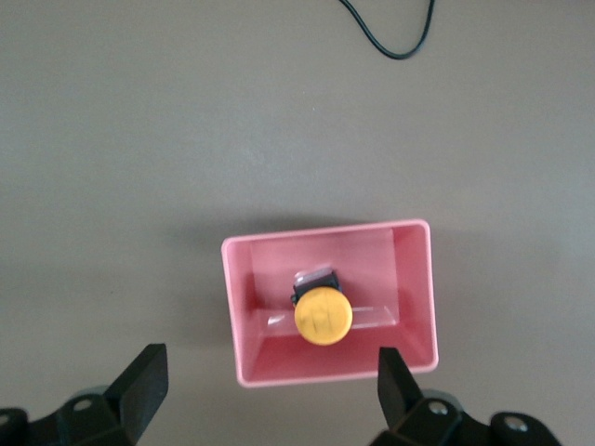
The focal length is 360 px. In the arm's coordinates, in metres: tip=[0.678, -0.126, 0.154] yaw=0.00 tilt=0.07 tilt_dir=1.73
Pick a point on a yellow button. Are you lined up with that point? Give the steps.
Yellow button: pixel (323, 310)
Spot straight below the gripper: (287, 282)
Gap right in the image ~ 0.026 m
Gap up in the image ~ -0.001 m
Image right, in the arm's axes = (cos(yaw), sin(yaw)) = (cos(0.00), sin(0.00)) = (1.000, 0.000)
Image up, in the arm's axes = (-sin(yaw), cos(yaw)) = (0.000, 1.000)
Move = gap right * image right + gap up * image up = 0.026 * (1.000, 0.000) + (-0.001) * (0.000, 1.000) = (0.026, -0.001) m
Goal = tip + move = (0.678, -0.126) + (0.026, -0.001) = (0.704, -0.127) m
Length of the move = sqrt(0.026**2 + (-0.001)**2) = 0.026 m
Lined up (within 0.02 m)? 0.026 >= 0.02, so no
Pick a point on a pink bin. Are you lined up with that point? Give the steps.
Pink bin: pixel (381, 260)
Spot straight below the gripper: (287, 282)
Gap right in the image ~ 0.083 m
Gap up in the image ~ 0.020 m
Image right, in the arm's axes = (cos(yaw), sin(yaw)) = (cos(0.00), sin(0.00)) = (1.000, 0.000)
Image up, in the arm's axes = (-sin(yaw), cos(yaw)) = (0.000, 1.000)
Move = gap right * image right + gap up * image up = 0.083 * (1.000, 0.000) + 0.020 * (0.000, 1.000) = (0.083, 0.020) m
Goal = tip + move = (0.678, -0.126) + (0.083, 0.020) = (0.761, -0.106) m
Length of the move = sqrt(0.083**2 + 0.020**2) = 0.085 m
Lined up (within 0.02 m)? 0.085 >= 0.02, so no
